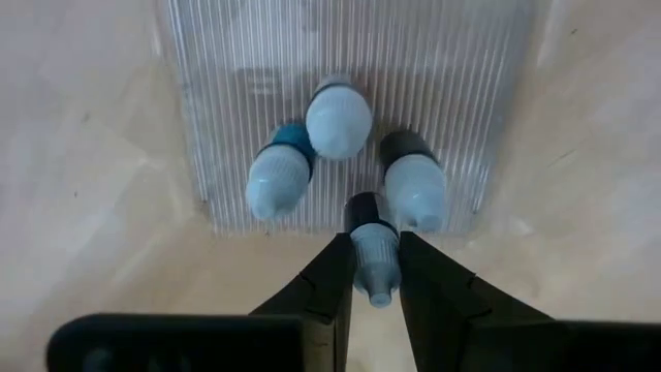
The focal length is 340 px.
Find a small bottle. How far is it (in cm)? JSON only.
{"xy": [283, 164], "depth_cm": 10.1}
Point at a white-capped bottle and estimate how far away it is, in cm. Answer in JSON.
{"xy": [414, 177], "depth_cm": 9.5}
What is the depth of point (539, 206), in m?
0.144
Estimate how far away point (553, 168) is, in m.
0.136
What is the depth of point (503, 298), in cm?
6.3
